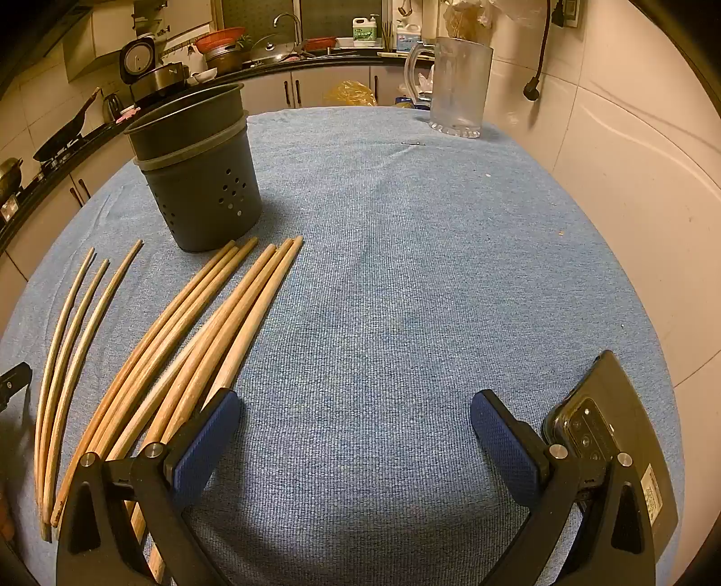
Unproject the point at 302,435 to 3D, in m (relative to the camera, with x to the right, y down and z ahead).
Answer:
(-0.022, 0.051, 0.105)

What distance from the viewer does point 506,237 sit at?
17.7 cm

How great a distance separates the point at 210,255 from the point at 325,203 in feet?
0.304

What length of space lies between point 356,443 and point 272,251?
0.382ft

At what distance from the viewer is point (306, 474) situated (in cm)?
9.5

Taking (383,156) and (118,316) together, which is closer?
(118,316)

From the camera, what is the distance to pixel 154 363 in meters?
0.116

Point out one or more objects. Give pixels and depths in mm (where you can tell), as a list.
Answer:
- clear glass pitcher (455,86)
- wooden chopsticks (203,334): 126 mm
- black phone (618,419)
- dark perforated utensil holder (203,189): 135 mm
- blue-covered tabletop (406,271): 156 mm

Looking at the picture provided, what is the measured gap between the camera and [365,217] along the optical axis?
18.6 cm

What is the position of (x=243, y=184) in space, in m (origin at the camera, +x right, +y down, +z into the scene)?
(-0.073, -0.082, 0.157)

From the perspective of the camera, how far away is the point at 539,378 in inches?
4.53

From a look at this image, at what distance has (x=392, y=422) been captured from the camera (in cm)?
10.8

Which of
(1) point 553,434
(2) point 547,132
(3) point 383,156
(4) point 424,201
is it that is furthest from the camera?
(2) point 547,132

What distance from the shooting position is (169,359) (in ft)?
0.403

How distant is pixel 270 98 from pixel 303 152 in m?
1.186

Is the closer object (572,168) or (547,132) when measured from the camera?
(572,168)

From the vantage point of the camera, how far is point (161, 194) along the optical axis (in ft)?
0.422

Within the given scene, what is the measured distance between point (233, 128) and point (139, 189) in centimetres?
25.6
